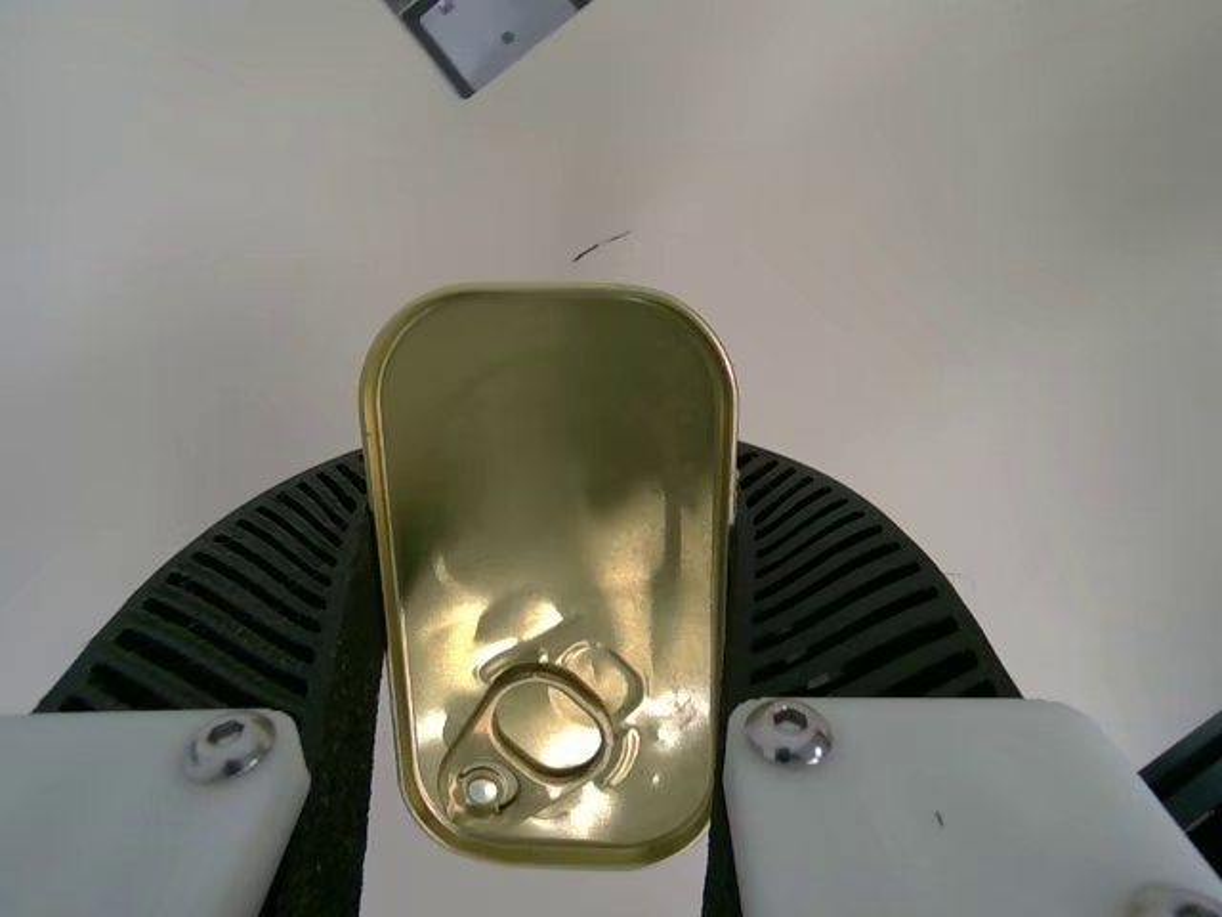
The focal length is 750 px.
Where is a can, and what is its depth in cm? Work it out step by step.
Location: (548, 425)
Edge pixels: (548, 285), (548, 864)
Size in pixels = 864 - 285 = 579 px
Actual size: about 8.8 cm
Depth = focal length * actual size / size in pixels = 750 * 8.8 / 579 = 11.4 cm
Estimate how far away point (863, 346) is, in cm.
27.0
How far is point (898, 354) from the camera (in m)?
0.27
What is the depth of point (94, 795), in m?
0.06
